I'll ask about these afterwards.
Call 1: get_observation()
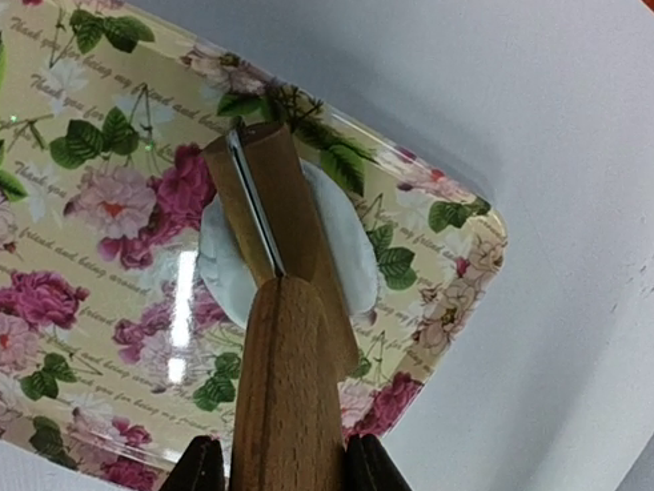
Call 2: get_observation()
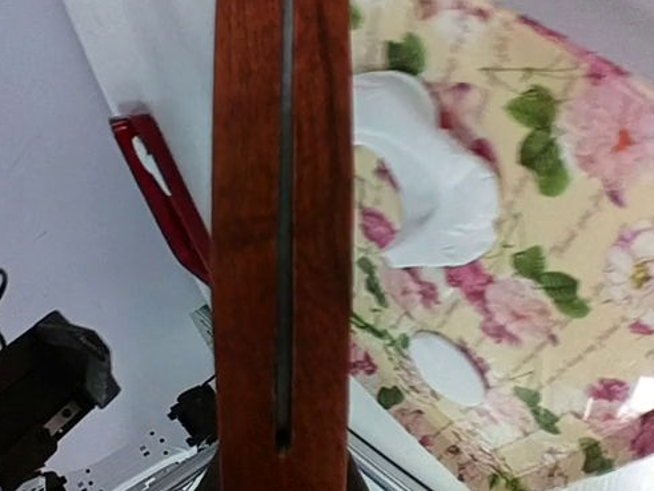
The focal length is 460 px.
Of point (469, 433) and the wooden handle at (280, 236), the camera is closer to the wooden handle at (280, 236).
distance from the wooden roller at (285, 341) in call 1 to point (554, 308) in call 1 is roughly 20.0cm
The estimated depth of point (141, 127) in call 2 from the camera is 45.5cm.
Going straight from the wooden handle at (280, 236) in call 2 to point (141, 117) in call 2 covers 46.2cm.
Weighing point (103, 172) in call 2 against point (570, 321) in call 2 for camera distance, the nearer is point (570, 321) in call 2.
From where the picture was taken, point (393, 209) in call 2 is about 21.4cm away.
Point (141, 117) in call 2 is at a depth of 45.5cm.
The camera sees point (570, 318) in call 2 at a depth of 15.9cm.
